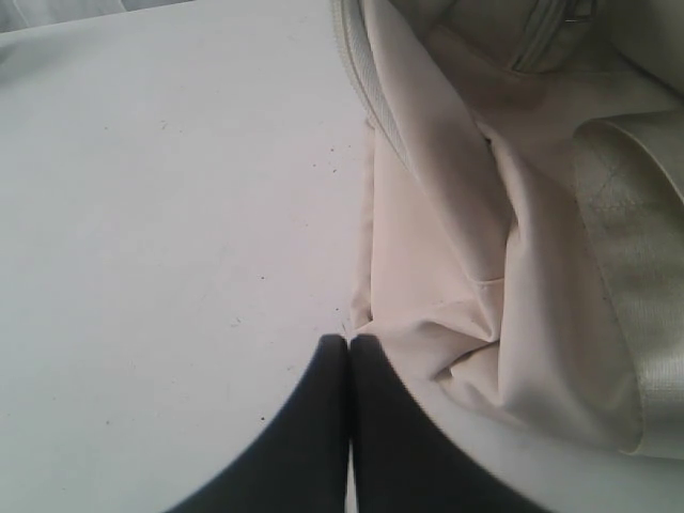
What's the depth of the spot at pixel x=189, y=404 in this frame, in centimeters? Number only. Answer: 26.2
Check whether the distance from the camera to the spot at pixel x=400, y=364 exceeds 60 cm. (Y/N) Answer: N
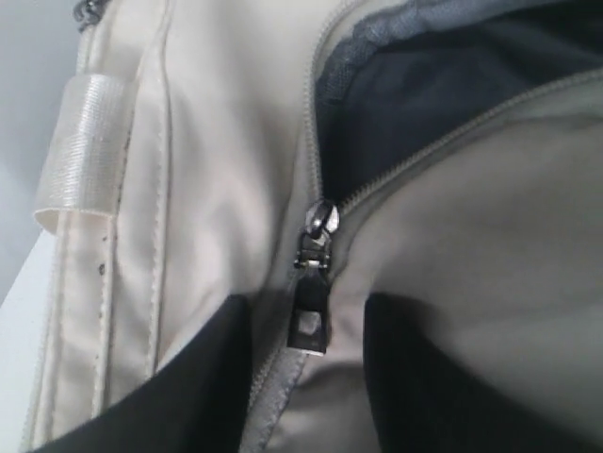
What's the depth of the spot at pixel x=427, y=263 in this frame, in centimeters? Number only. Answer: 11.4
Check whether the distance from the camera to the spot at pixel x=441, y=303 exceeds 5.2 cm. (Y/N) Answer: Y
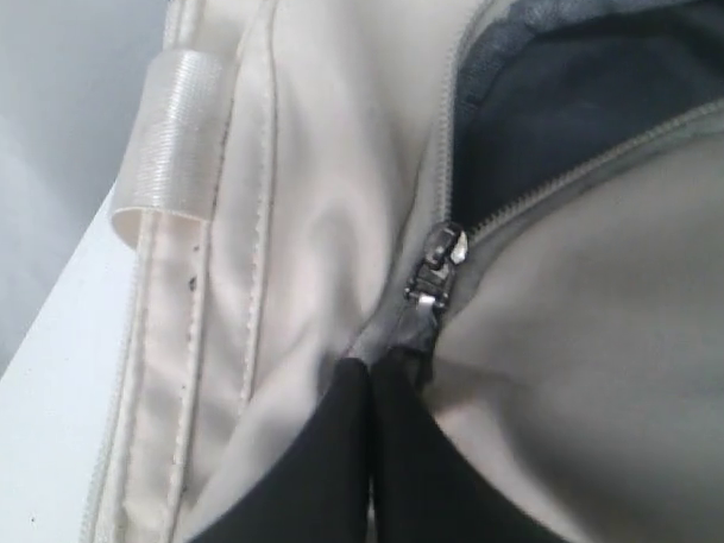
What's the depth of the spot at pixel x=156, y=382 in this frame, in centimeters? Number only. Answer: 12.2
Check whether the distance from the camera to the spot at pixel x=438, y=491 exceeds 6 cm. (Y/N) Answer: Y
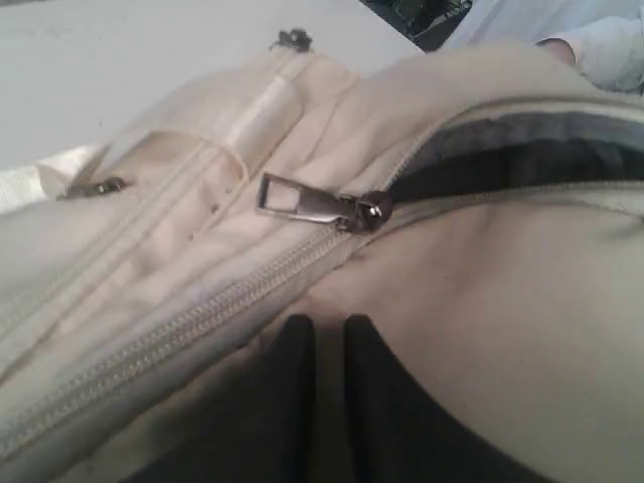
What's the depth of the spot at pixel x=84, y=133 in this frame, in centimeters? Number only. Answer: 31.6
Check whether the distance from the camera to the spot at pixel x=81, y=135 exceeds 18 cm. (Y/N) Answer: Y
